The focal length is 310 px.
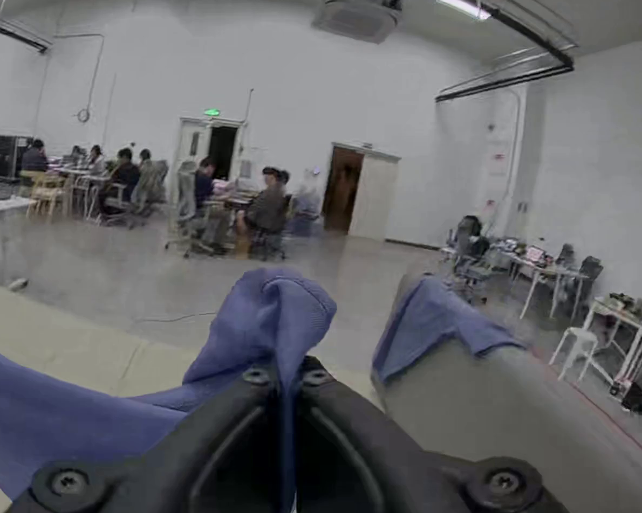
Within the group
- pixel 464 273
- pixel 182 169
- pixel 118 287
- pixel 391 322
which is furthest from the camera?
pixel 464 273

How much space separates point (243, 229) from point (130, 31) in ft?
20.266

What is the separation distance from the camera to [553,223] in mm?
5587

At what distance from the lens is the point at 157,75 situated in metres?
5.542

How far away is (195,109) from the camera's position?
19.532 feet

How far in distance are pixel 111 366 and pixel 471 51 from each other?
901.3 cm

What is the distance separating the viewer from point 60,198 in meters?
3.772

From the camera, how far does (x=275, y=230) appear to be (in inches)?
168.11

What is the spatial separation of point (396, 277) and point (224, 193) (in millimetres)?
2931

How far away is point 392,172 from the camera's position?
23.100ft

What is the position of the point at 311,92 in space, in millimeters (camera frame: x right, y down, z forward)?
(-159, -3684, 6248)

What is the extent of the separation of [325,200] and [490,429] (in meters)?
6.715

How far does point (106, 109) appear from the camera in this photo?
18.093 feet

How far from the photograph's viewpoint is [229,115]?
6.122 meters

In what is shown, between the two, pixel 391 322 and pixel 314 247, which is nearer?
pixel 391 322

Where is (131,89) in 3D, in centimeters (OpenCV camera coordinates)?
(-440.5, -389.6, 551.3)

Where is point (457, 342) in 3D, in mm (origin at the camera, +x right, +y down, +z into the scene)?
(359, 230, 745)

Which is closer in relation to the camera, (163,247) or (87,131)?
(163,247)

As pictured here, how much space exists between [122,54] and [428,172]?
8148 mm

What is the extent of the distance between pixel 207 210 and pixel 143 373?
9.607 feet

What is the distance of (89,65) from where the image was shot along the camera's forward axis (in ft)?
16.627

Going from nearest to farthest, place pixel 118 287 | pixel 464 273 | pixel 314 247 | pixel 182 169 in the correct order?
pixel 118 287
pixel 182 169
pixel 464 273
pixel 314 247
